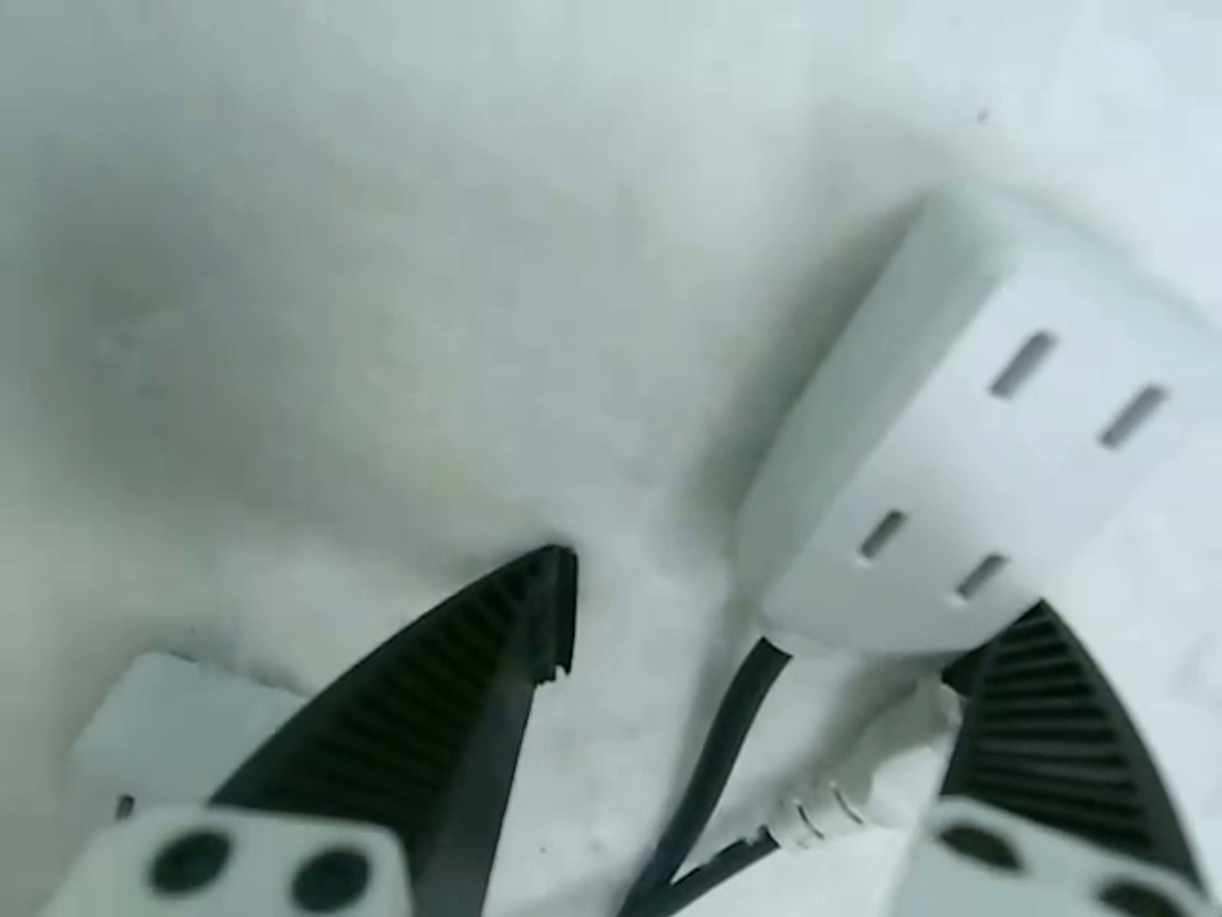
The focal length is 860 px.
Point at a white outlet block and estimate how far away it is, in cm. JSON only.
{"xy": [1012, 377], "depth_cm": 9.6}
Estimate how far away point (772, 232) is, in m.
0.106
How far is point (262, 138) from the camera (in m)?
0.103
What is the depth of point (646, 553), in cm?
13.2
